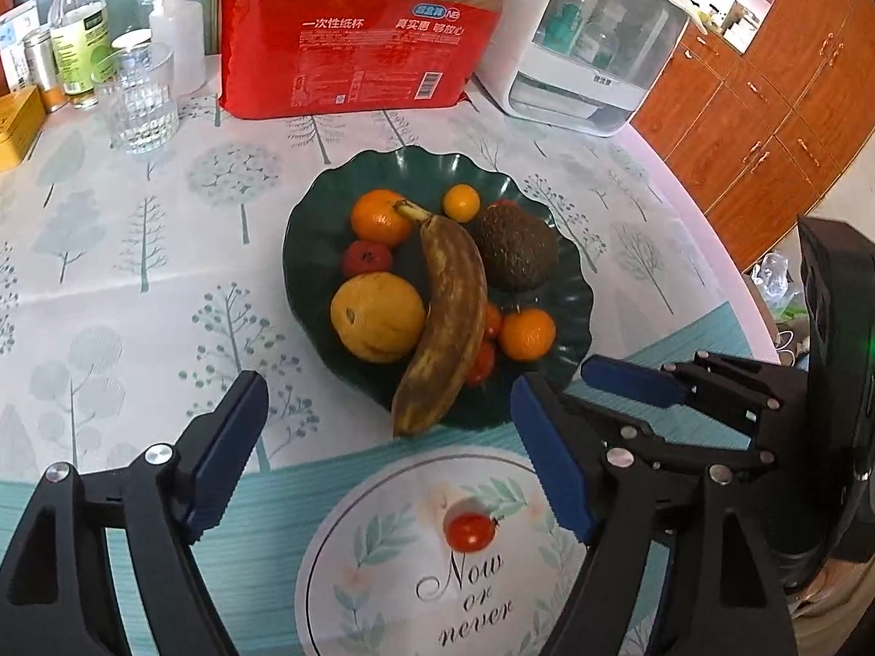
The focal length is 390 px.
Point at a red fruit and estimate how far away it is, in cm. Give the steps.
Position in the image: (364, 257)
Edge pixels: (341, 261), (390, 252)
Apparent size = √((390 − 341)² + (261 − 252)²) = 50 px
Real size ≈ 3.3 cm
Distance from the camera = focal length × real size / apparent size = 390 × 3.3 / 50 = 25.7 cm
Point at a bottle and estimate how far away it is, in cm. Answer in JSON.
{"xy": [175, 19], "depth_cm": 28.8}
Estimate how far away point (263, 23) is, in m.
0.26
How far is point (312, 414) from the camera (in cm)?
22.1
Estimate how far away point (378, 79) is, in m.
0.36
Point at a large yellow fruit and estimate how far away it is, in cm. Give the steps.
Position in the image: (378, 315)
Edge pixels: (357, 276), (402, 357)
Apparent size = √((402 − 357)² + (357 − 276)²) = 93 px
Real size ≈ 5.2 cm
Distance from the camera = focal length × real size / apparent size = 390 × 5.2 / 93 = 21.8 cm
